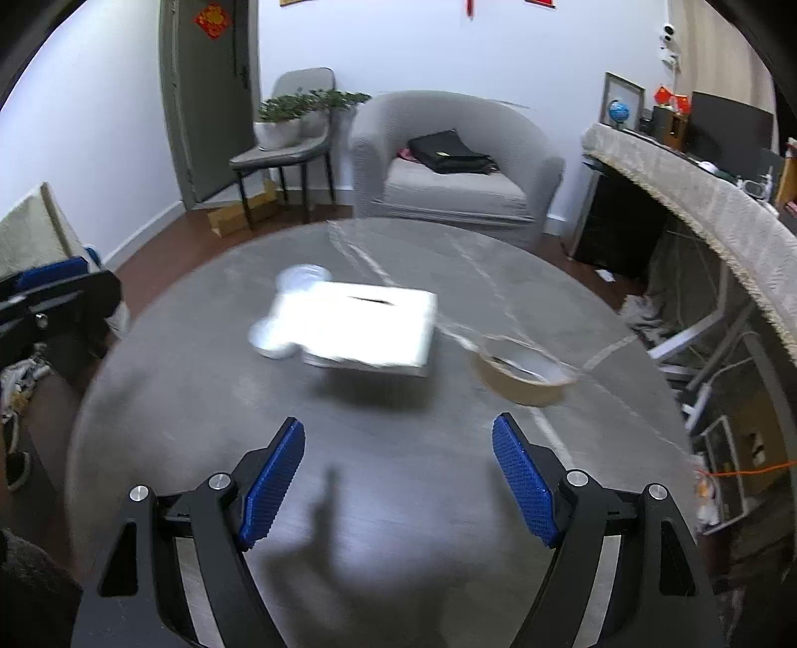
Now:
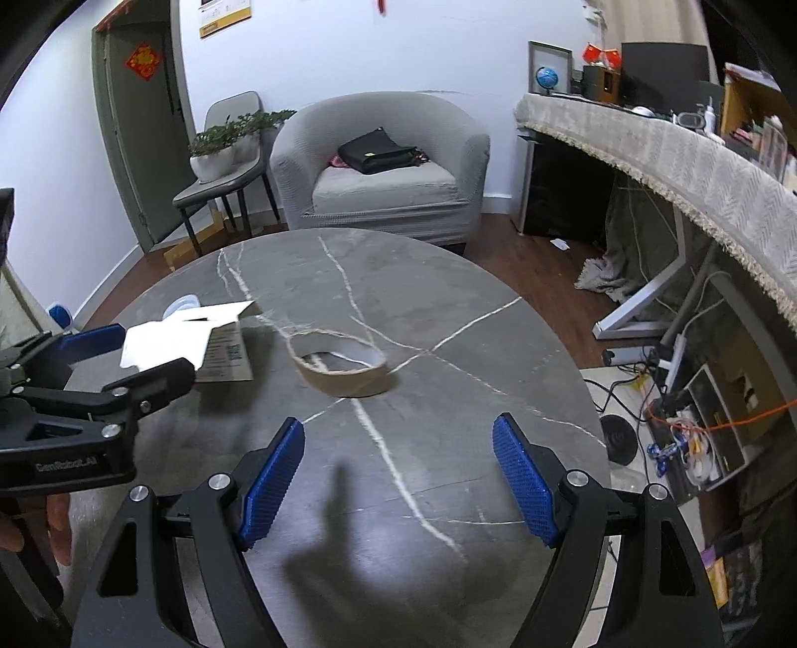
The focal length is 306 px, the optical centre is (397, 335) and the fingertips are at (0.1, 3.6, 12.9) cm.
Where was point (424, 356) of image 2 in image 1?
[582, 375]
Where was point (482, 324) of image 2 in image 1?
[614, 354]
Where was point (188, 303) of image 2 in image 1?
[311, 275]
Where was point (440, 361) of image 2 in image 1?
[593, 382]
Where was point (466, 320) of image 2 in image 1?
[601, 347]
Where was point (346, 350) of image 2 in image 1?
[526, 360]
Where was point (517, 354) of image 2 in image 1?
[641, 384]
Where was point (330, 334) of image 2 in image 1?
[518, 343]
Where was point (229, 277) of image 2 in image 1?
[354, 255]
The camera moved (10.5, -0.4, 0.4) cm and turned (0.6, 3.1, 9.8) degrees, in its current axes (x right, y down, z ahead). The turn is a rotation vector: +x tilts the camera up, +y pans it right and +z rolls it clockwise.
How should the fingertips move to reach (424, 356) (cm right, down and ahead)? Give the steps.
Same point in image 1: (582, 375)
Lens distortion: too large to triangulate
Depth ~ 19.0 cm
Right of the camera = (x - centre x) * depth / focal length = (424 - 397) * 19.0 / 306 = 1.7 cm
Down from the camera = (y - centre y) * depth / focal length = (356 - 335) * 19.0 / 306 = 1.3 cm
Offset = (right, down, depth) - fingertips = (1.7, 1.3, 19.0) - (0.1, 3.6, 12.9) = (1.6, -2.3, 6.1) cm
Would closing now pinch that exact spot? no
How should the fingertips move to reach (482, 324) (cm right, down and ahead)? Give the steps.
Same point in image 1: (614, 354)
Lens distortion: too large to triangulate
Depth ~ 20.7 cm
Right of the camera ~ 5.9 cm
Down from the camera ~ -0.8 cm
Offset = (right, down, depth) - fingertips = (5.9, -0.8, 20.7) - (0.1, 3.6, 12.9) = (5.8, -4.4, 7.8) cm
Would closing now pinch that exact spot? no
